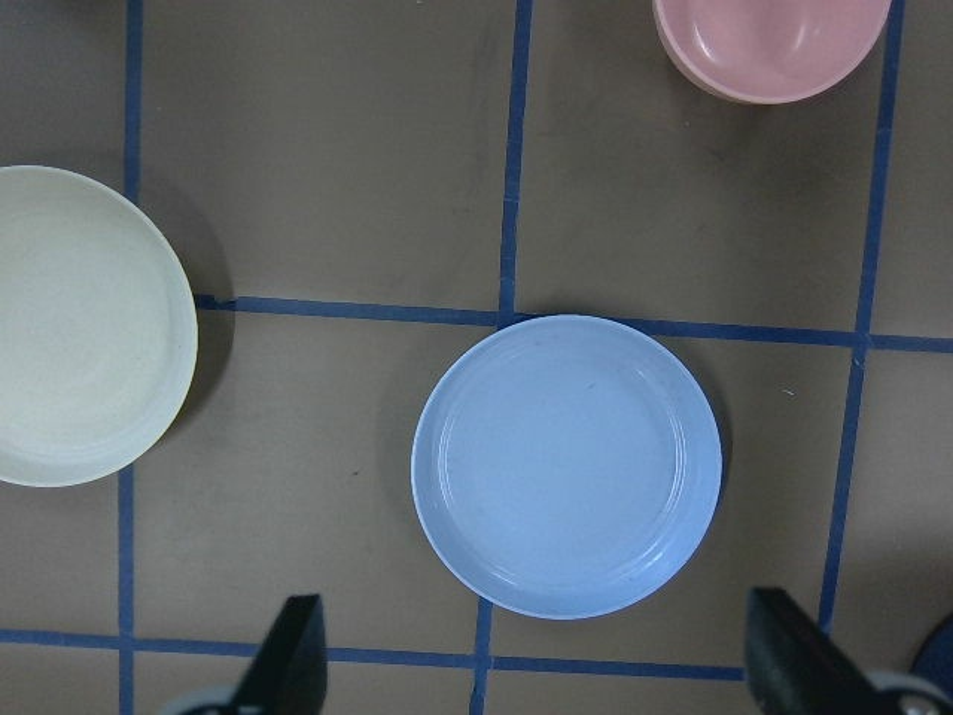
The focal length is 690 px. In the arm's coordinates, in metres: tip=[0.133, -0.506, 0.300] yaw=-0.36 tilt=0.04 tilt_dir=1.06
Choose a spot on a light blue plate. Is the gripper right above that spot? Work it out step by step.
Light blue plate: at (568, 458)
Going straight down, the gripper lands at: (496, 422)
Gap right in the image ≈ 0.048 m
Gap up in the image ≈ -0.026 m
Image right, in the arm's axes = (cos(yaw), sin(yaw)) = (cos(-0.36), sin(-0.36)) = (0.936, -0.352)
Image up, in the arm's axes = (-sin(yaw), cos(yaw)) = (0.352, 0.936)
Move = gap right × image right + gap up × image up = 0.048 × (0.936, -0.352) + (-0.026) × (0.352, 0.936) = (0.036, -0.041) m
New position = tip + move = (0.133, -0.506) + (0.036, -0.041) = (0.169, -0.547) m
Distance to move = √(0.036² + (-0.041)²) = 0.055 m
Lined up (within 0.02 m)? 0.055 ≥ 0.02, so no
